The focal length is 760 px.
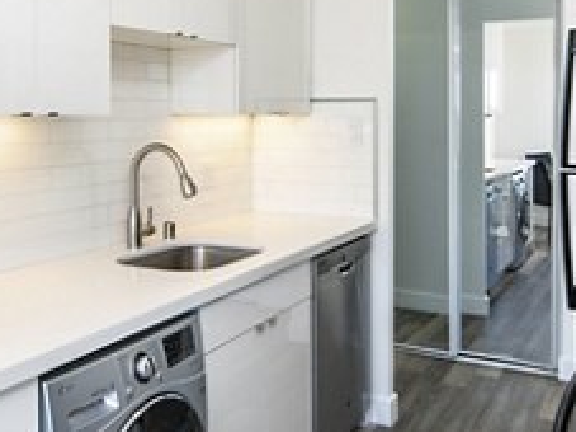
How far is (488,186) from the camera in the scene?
14.9 feet

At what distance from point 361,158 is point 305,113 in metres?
0.32

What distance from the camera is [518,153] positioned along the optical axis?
546cm

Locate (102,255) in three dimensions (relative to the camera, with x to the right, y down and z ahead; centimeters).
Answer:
(-63, 13, 254)

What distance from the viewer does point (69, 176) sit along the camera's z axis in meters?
2.47

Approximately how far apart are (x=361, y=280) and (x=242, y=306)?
105 centimetres

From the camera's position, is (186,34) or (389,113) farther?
(389,113)

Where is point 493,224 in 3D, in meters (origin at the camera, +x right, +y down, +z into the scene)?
(1.26, 0.05, 4.75)

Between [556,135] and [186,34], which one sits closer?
[186,34]

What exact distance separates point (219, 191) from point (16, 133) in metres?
1.18

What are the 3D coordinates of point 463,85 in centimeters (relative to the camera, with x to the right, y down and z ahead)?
(96, -72, 421)

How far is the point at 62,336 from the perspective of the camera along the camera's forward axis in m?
1.60

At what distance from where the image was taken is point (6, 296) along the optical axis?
195cm

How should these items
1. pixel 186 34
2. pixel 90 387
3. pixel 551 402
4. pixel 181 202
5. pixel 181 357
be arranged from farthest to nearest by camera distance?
pixel 551 402, pixel 181 202, pixel 186 34, pixel 181 357, pixel 90 387

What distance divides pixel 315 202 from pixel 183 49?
0.95 meters

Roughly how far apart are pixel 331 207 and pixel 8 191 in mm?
1569

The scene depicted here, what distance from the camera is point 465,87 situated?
4232 mm

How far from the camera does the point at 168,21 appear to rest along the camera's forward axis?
241 cm

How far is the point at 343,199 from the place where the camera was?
340 centimetres

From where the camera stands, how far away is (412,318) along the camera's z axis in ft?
15.6

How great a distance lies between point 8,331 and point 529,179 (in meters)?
4.31

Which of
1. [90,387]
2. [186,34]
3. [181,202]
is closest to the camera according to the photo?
[90,387]
